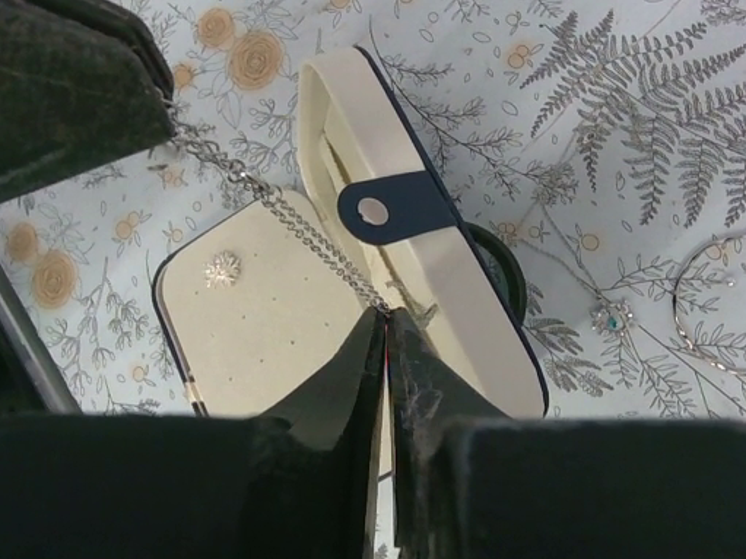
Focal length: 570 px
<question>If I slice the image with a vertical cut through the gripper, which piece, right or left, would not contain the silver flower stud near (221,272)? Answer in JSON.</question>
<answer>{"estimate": "right"}</answer>
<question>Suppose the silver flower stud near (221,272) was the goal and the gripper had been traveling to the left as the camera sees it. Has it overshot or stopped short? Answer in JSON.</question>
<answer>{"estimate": "stopped short"}</answer>
